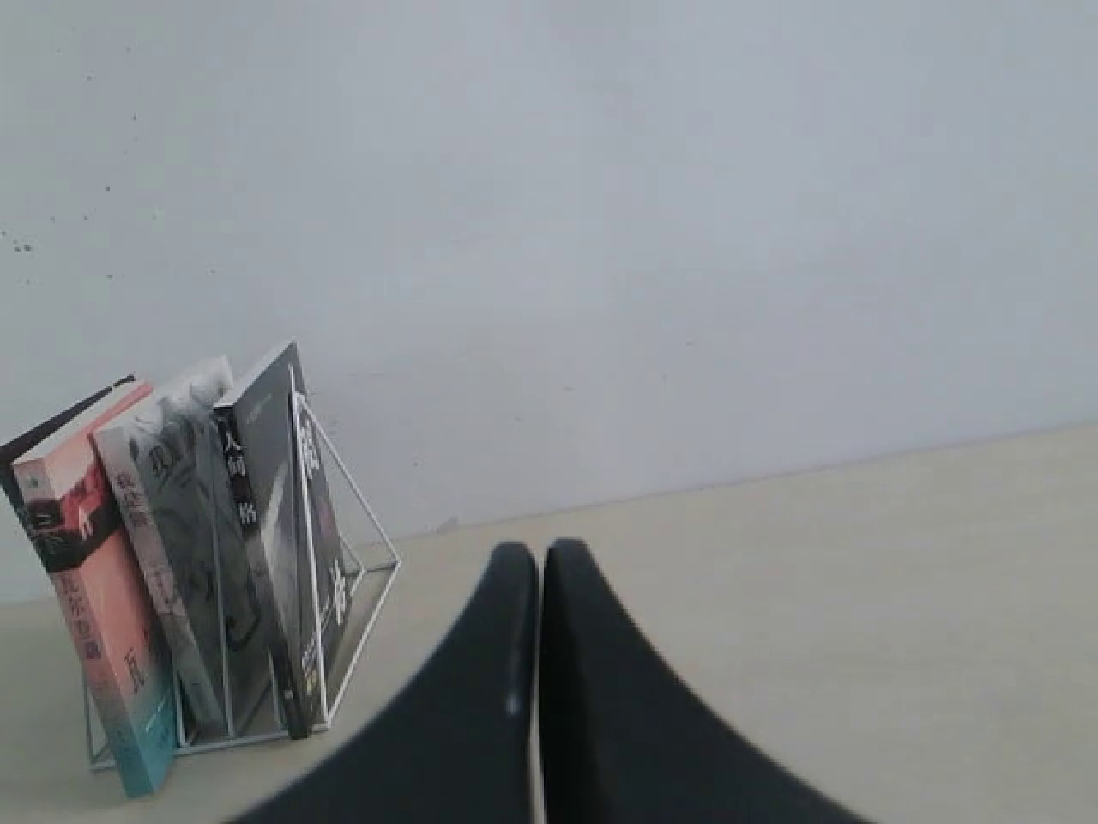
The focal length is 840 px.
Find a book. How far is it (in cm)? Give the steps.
Location: (158, 450)
Opposite edges: (160, 389), (204, 734)
Span in the image = √((204 − 160)² + (734 − 389)²) = 348 px
Physical span ≈ 21.7 cm
Depth = focal length × physical span ÷ span in the image = 840 × 21.7 ÷ 348 = 52.4 cm
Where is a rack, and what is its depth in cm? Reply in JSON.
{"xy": [368, 582], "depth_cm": 68.0}
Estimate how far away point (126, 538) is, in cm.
49.4
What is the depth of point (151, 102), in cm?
65.2
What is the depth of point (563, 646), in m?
0.090
